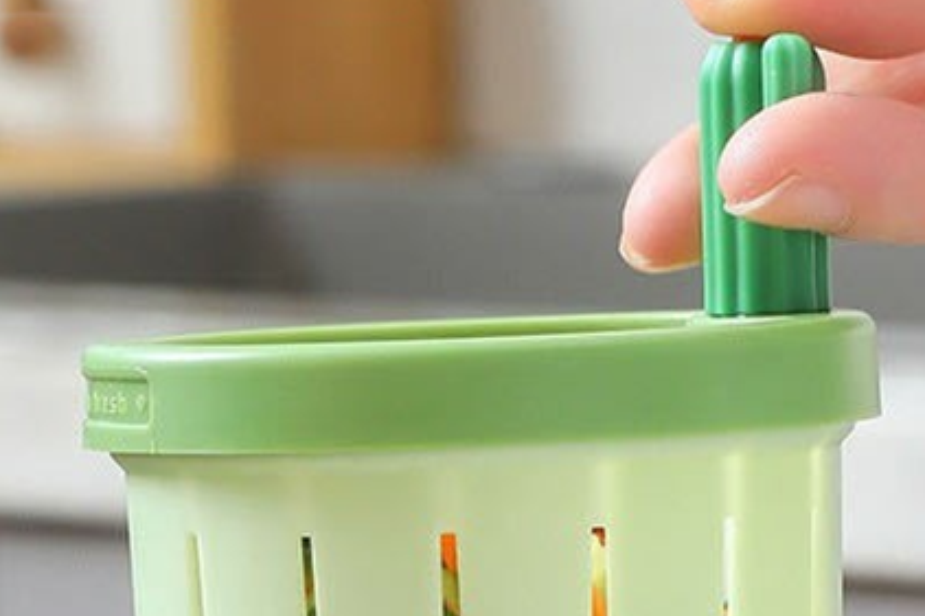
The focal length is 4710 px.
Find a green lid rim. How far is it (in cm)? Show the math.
Position in the image: (478, 384)
Opposite edges: (90, 397), (873, 364)
Span in pixels = √((873 − 90)² + (397 − 364)²) = 784 px
True span ≈ 9.9 cm
Distance from the camera = focal length × true span / span in pixels = 4710 × 9.9 / 784 = 59.5 cm
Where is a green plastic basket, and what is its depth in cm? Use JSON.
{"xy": [520, 531], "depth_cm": 59.9}
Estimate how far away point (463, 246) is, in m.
1.817
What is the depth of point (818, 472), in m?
0.617
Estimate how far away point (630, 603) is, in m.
0.605
